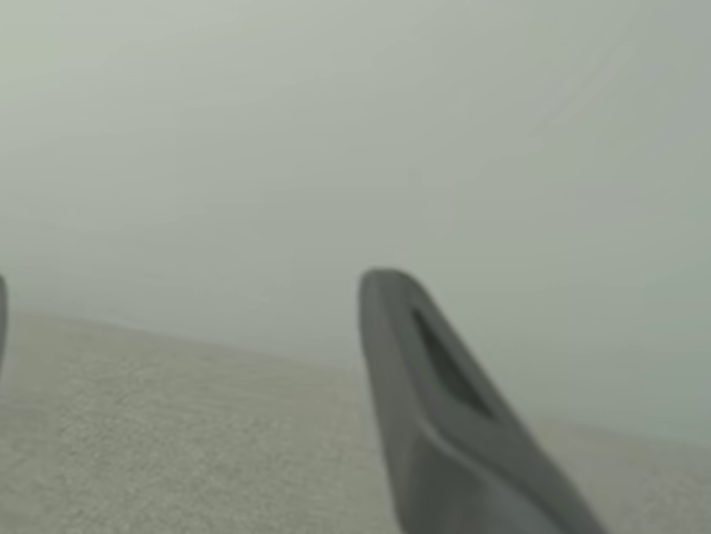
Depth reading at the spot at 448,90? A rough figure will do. Along the camera's viewing axis, the spot at 448,90 is 54 cm out.
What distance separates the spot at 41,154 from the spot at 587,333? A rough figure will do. The spot at 41,154 and the spot at 587,333 sit about 40 cm from each other.
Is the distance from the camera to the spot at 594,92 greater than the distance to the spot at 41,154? No
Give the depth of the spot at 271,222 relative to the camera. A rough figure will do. The scene depth at the spot at 271,222 is 61 cm.
